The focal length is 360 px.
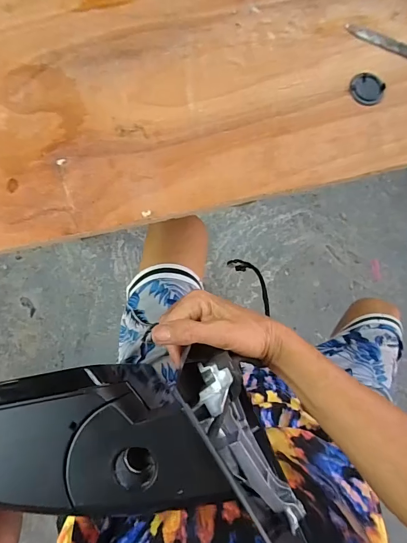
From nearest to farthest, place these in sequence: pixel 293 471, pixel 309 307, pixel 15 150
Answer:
pixel 15 150 → pixel 293 471 → pixel 309 307

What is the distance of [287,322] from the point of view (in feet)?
3.430

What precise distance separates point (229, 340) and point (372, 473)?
0.176 meters

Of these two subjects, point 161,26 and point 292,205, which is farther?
point 292,205

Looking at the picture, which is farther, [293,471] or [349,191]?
[349,191]

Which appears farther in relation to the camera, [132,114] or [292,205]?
[292,205]

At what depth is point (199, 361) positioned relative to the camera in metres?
0.315

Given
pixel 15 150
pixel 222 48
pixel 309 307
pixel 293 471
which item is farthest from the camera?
pixel 309 307

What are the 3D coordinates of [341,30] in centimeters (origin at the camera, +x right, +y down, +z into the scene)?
(12.9, -22.5, 33.8)

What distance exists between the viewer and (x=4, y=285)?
99.0 centimetres

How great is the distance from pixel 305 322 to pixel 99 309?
584 millimetres

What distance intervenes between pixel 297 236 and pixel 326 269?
0.431 ft

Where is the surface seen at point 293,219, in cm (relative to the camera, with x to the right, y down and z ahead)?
(27.3, -15.7, 110.3)

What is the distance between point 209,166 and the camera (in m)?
0.304

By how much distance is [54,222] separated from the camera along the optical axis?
0.943ft

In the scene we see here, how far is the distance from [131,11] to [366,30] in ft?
0.714

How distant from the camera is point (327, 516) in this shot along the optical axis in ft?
1.050

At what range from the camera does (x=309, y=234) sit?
108.7 centimetres

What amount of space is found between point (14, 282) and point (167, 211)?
0.851 meters

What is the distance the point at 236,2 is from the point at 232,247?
75.4 cm

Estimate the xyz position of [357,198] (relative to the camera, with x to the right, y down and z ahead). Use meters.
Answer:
(0.479, -0.227, 1.128)

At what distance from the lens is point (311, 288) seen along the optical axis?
1065 millimetres

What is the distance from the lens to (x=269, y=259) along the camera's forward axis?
107.5 cm
